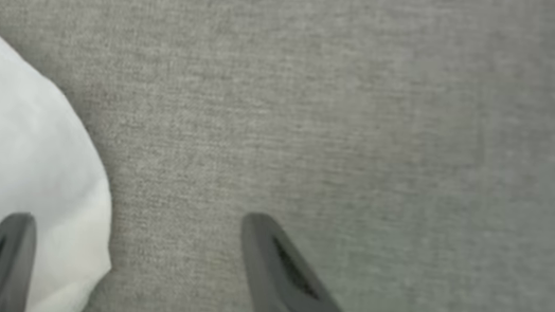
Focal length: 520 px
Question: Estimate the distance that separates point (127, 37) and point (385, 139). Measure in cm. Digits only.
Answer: 7.9

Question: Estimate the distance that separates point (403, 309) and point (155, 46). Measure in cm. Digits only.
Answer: 10.0

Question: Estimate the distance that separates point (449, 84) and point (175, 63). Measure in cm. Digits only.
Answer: 7.5

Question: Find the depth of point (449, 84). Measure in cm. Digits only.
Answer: 15.8

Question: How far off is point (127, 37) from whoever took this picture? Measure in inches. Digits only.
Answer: 6.1

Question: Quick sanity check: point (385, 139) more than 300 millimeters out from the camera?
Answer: No

